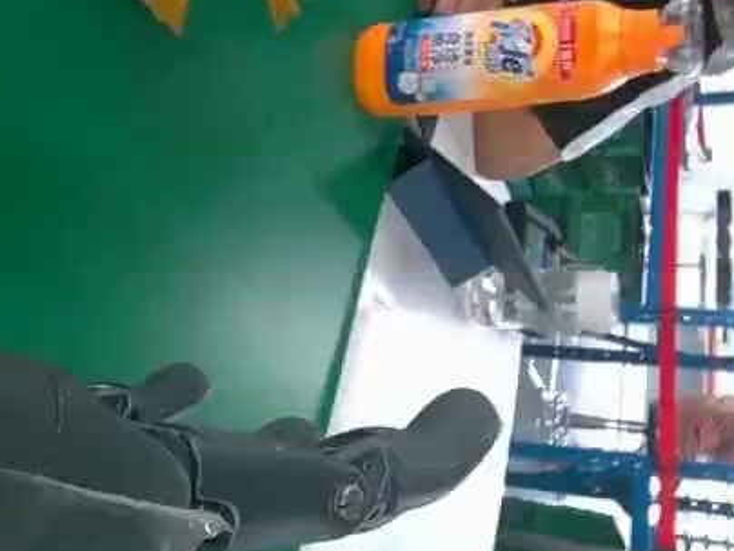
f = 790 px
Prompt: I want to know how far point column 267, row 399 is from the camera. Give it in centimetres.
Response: Somewhere near 60 cm.

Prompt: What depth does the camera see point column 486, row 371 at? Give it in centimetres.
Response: Looks like 109 cm.

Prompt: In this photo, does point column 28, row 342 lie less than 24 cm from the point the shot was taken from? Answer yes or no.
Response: no

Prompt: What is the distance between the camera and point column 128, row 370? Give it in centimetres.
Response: The depth is 46 cm.

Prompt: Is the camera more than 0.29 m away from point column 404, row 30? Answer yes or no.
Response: yes

